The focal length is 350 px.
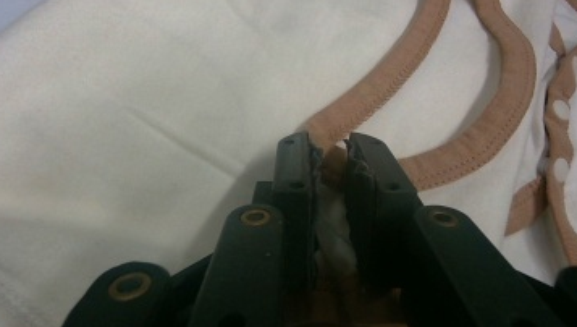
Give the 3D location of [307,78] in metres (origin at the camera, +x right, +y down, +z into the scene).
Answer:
(0.007, -0.031, 0.127)

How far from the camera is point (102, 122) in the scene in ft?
0.350

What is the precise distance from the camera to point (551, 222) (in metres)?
0.121

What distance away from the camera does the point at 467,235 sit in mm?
63

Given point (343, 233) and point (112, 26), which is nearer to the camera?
point (343, 233)

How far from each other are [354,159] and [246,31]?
70mm

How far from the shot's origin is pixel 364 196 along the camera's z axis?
0.080 m

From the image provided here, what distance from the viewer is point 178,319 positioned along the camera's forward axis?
6.1 cm

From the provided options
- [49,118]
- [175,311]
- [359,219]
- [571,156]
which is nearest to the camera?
[175,311]

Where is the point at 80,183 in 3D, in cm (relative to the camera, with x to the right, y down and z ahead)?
(-5.8, 0.6, 9.9)

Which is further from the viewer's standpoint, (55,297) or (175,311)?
(55,297)

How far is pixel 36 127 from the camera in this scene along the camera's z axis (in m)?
0.102

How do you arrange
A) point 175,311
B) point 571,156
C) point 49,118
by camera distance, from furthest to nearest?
point 571,156 > point 49,118 > point 175,311

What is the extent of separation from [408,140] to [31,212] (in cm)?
10.5

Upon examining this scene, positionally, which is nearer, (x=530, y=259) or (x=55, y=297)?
(x=55, y=297)

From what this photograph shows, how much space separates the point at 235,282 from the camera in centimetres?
5.4

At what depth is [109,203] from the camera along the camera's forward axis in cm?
9.9

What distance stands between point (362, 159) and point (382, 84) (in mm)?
41

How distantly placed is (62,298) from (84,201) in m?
0.026

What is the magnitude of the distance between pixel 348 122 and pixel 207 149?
44 millimetres

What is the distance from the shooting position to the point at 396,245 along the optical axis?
7.5 cm

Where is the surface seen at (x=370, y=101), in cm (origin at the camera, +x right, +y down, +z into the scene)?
(2.6, -2.0, 11.0)
